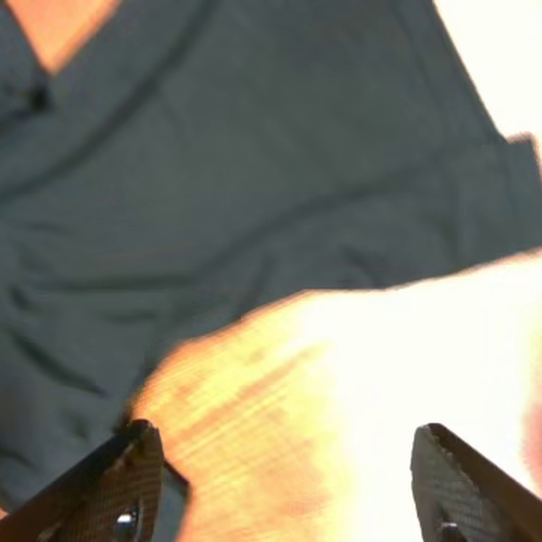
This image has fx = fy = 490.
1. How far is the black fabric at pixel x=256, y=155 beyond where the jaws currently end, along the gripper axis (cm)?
28.3
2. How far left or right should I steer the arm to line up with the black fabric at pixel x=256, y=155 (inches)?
left by 0.9
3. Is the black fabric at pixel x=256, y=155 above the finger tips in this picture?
yes
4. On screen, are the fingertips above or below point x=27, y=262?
below
